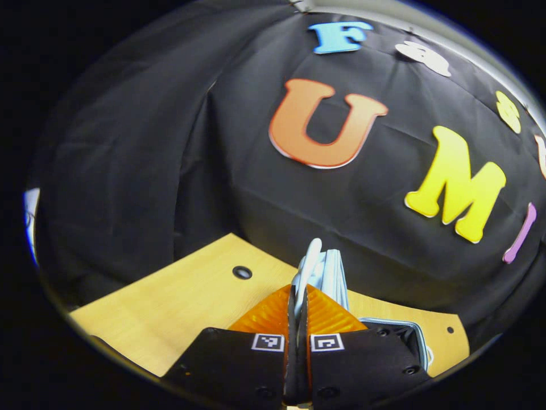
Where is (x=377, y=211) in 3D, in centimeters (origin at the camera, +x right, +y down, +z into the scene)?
(26.2, 1.8, 40.2)

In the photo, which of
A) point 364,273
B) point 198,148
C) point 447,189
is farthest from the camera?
point 198,148

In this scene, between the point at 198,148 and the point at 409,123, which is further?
the point at 198,148

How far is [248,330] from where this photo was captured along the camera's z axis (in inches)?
2.88

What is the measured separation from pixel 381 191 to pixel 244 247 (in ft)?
1.416

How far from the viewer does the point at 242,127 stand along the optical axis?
0.502m

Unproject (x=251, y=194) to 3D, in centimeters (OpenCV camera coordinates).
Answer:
(-6.3, -3.5, 53.3)

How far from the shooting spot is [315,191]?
1.516 ft

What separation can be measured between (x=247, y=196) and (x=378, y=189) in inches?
14.39

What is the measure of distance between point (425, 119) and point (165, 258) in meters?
1.056

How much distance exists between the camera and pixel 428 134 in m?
0.315

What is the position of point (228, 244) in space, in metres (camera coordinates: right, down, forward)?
(-0.139, 0.135, 0.535)

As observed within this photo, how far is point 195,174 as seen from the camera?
0.585 metres

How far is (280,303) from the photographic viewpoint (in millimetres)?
103

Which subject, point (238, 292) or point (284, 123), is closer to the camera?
point (238, 292)

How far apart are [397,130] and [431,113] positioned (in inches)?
5.54

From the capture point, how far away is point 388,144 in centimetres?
37.4

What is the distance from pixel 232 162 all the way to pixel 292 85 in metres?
0.336

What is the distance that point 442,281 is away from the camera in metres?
0.329

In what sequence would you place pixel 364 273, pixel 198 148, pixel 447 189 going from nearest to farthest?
pixel 447 189
pixel 364 273
pixel 198 148

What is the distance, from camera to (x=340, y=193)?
438 millimetres

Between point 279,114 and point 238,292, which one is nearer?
point 238,292

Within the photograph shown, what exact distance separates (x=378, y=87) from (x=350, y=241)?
0.520 m
